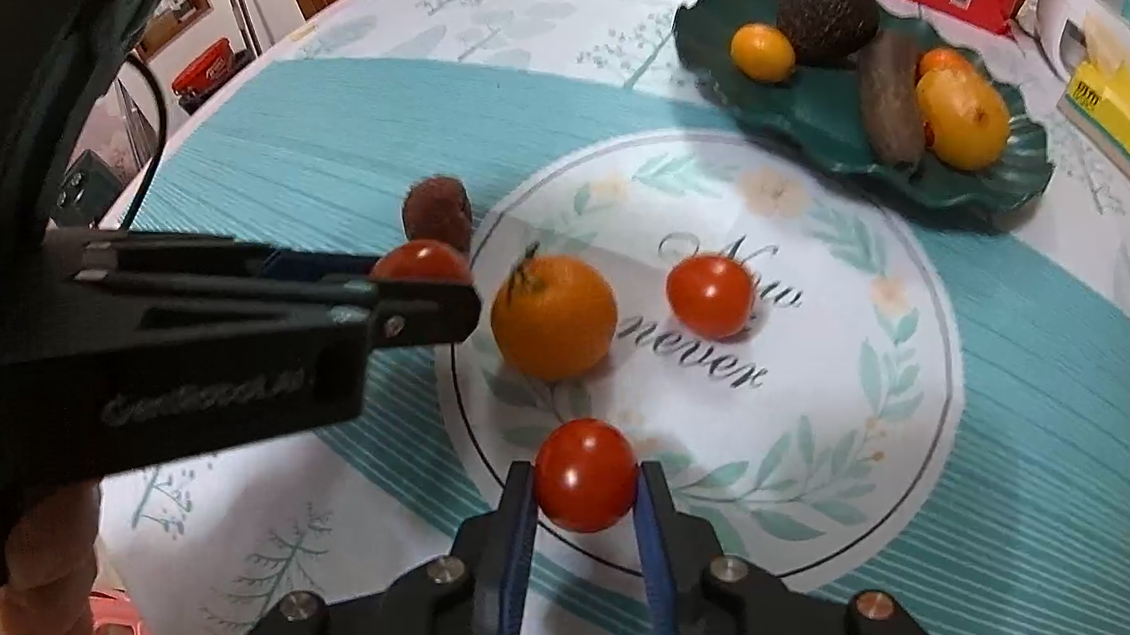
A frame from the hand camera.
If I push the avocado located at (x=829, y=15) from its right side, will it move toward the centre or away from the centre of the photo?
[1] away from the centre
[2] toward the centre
2
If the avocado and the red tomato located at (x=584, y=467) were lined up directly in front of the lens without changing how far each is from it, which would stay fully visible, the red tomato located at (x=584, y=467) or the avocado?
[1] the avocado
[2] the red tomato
2
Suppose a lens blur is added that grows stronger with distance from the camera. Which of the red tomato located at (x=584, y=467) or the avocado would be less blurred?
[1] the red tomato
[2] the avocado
1
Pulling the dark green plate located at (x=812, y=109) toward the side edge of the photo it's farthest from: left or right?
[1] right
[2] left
2
